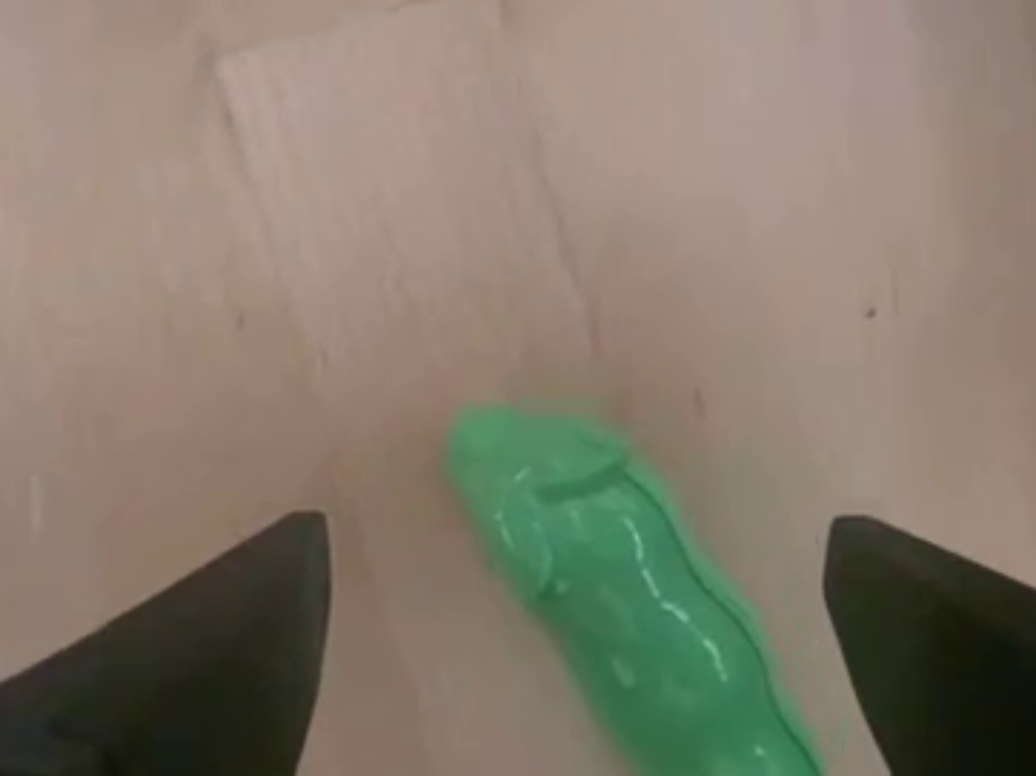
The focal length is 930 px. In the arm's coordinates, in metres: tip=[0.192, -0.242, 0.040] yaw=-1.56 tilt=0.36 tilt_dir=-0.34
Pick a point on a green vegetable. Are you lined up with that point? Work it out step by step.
Green vegetable: at (642, 631)
Where the gripper would land: (528, 544)
Offset right in the picture ≈ 0.016 m
Offset up in the picture ≈ -0.012 m
Picture right, in the arm's axes = (cos(yaw), sin(yaw)) = (cos(-1.56), sin(-1.56)) = (0.011, -1.000)
Picture up, in the arm's axes = (-sin(yaw), cos(yaw)) = (1.000, 0.011)
Move = offset right · picture right + offset up · picture up = 0.016 · (0.011, -1.000) + (-0.012) · (1.000, 0.011) = (-0.012, -0.016) m
New position = tip + move = (0.192, -0.242) + (-0.012, -0.016) = (0.180, -0.258) m
Distance to move = √((-0.012)² + (-0.016)²) = 0.02000 m
Lined up (within 0.02 m)? 0.02000 ≥ 0.02, so no
